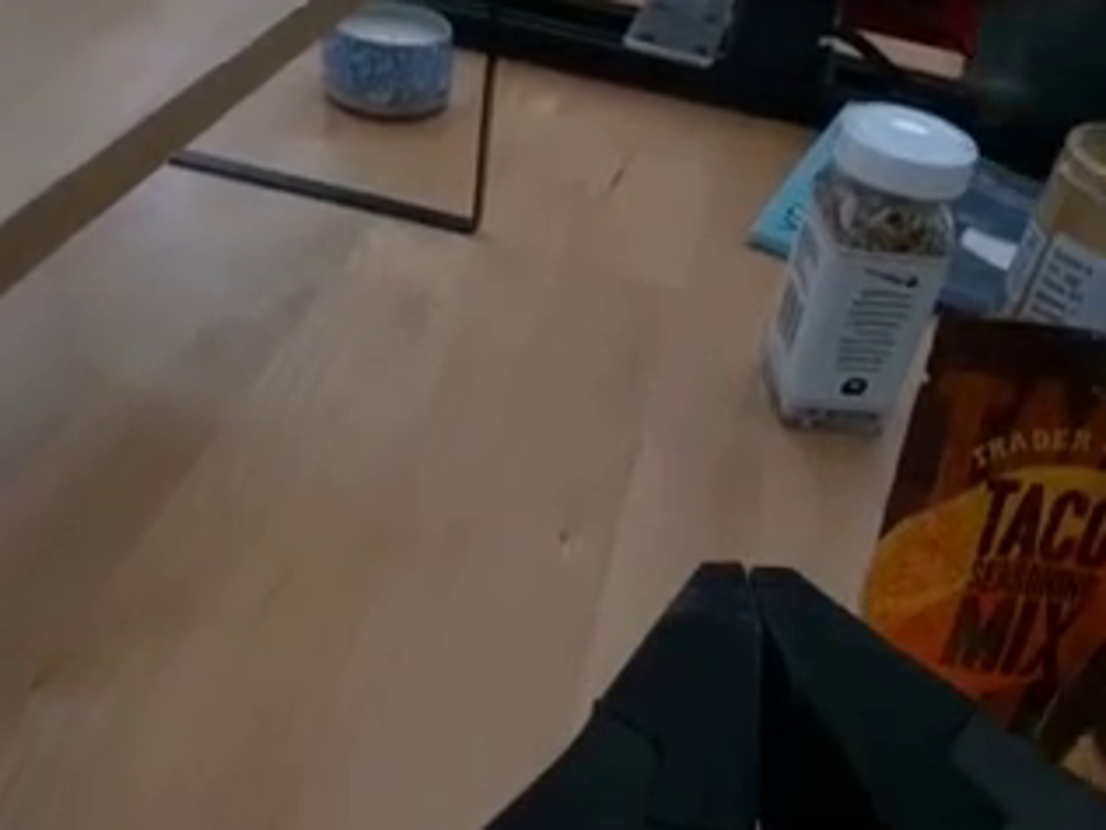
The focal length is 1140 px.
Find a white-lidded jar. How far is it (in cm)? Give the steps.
Position in the image: (862, 278)
Endpoints: (825, 425), (910, 110)
Apparent span = √((910 − 825)² + (425 − 110)²) = 326 px
Physical span ≈ 11.0 cm
Depth = focal length × physical span ÷ apparent span = 1140 × 11.0 ÷ 326 = 38.5 cm
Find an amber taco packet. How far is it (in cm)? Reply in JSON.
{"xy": [1030, 534], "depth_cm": 25.0}
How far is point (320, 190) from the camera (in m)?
0.48
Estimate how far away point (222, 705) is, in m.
0.28
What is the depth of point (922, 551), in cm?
26.1
